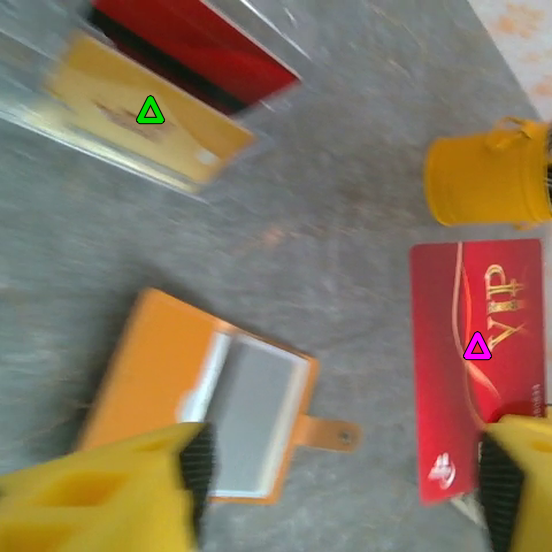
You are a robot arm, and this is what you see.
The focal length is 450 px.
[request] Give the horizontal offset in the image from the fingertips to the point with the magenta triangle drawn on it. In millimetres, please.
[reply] Probably 44 mm right.
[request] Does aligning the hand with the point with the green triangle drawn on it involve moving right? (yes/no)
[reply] No
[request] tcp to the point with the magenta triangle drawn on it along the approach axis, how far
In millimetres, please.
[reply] 57 mm along the approach axis.
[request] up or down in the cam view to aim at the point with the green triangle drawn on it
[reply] Head up to aim at the point with the green triangle drawn on it.
